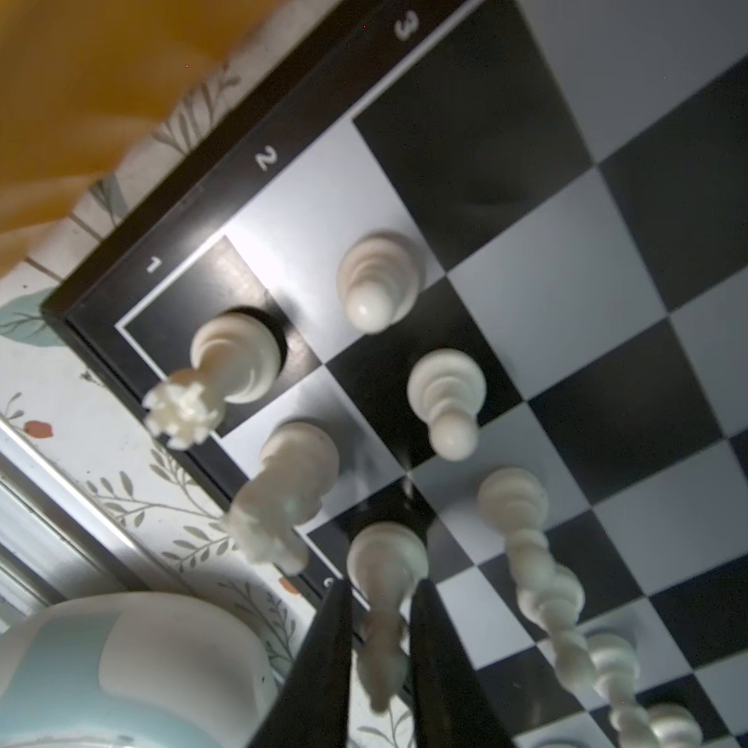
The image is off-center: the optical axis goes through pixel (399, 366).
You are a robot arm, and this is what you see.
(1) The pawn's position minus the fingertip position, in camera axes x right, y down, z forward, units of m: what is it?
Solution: 0.029, -0.023, -0.003
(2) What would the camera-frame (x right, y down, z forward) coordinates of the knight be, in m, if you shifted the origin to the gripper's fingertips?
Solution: -0.018, -0.030, -0.012
